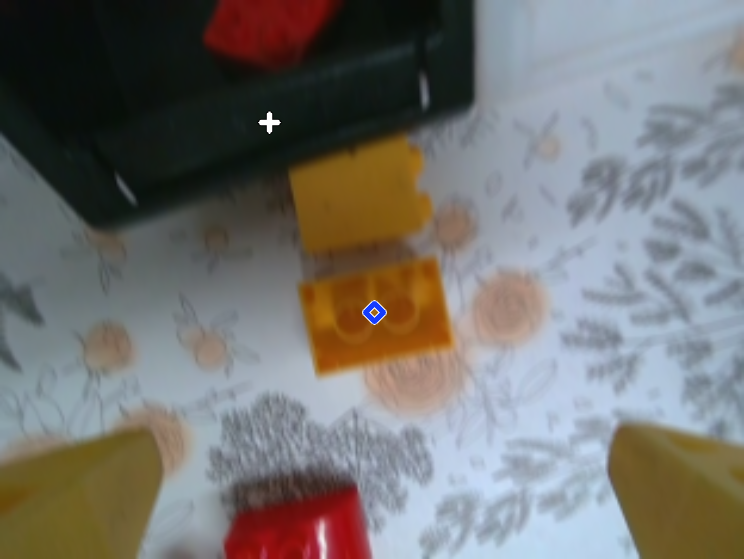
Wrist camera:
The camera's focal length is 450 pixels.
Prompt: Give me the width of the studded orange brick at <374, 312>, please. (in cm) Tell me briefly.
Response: Around 3.1 cm, I'd say.

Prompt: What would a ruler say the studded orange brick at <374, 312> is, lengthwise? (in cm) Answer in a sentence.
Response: It's about 4.7 cm long.

